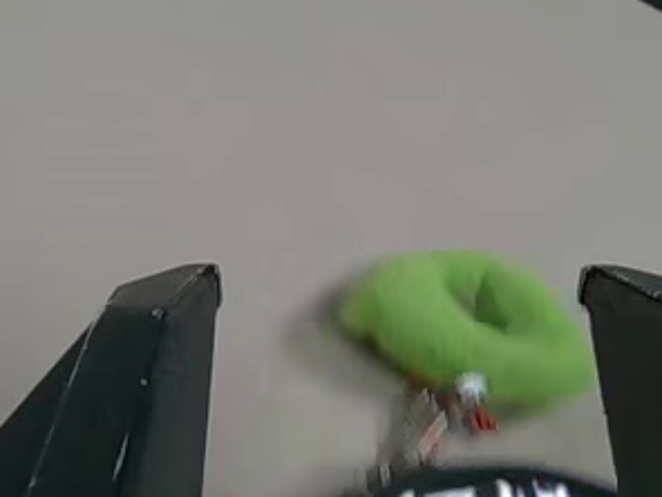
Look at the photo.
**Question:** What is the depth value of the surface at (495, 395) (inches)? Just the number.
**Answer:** 9.4

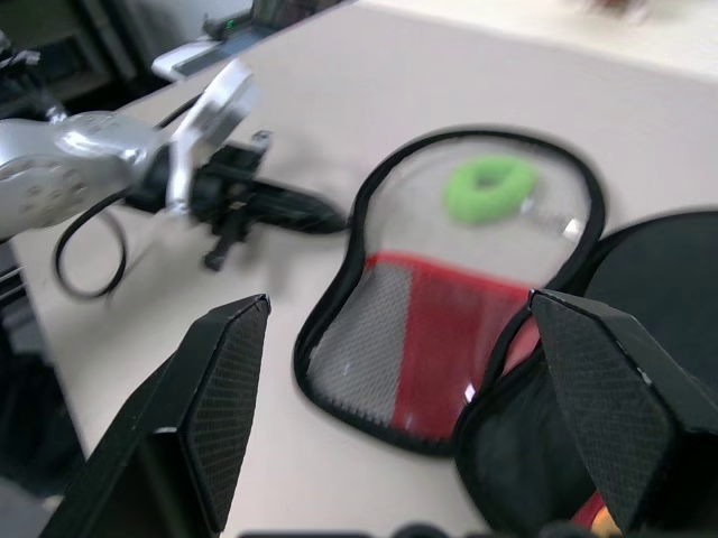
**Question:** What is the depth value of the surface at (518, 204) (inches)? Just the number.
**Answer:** 13.0

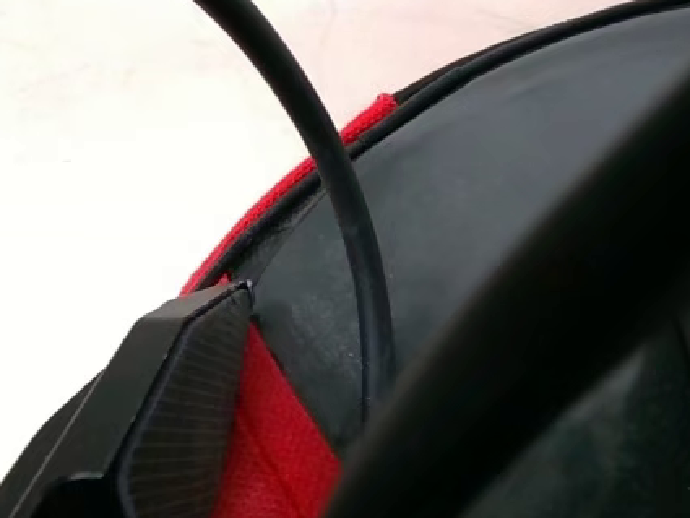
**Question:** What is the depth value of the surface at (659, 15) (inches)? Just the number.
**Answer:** 5.2

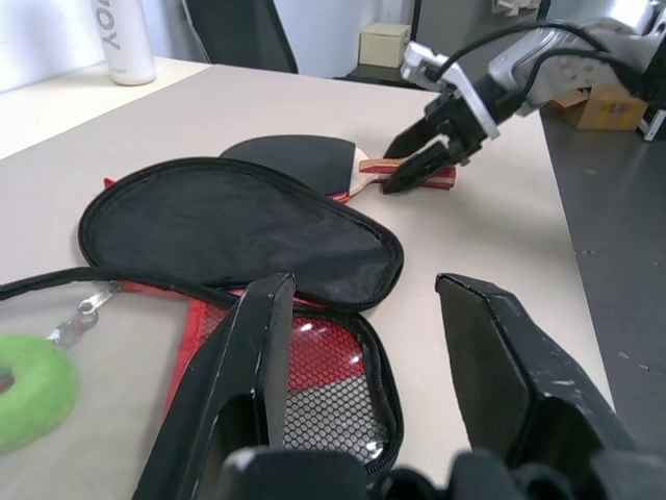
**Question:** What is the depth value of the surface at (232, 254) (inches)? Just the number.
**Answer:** 12.3

